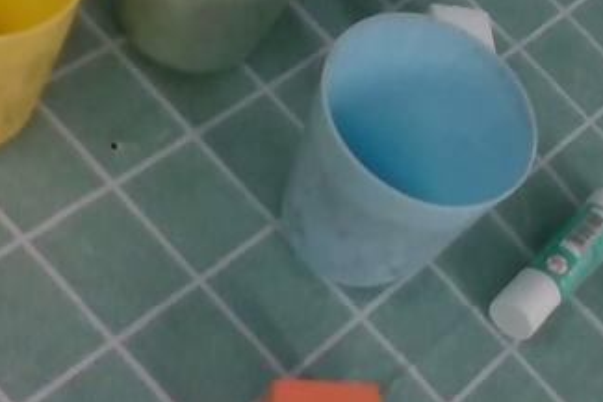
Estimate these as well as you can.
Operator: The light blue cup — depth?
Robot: around 424 millimetres
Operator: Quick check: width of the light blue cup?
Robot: around 72 millimetres
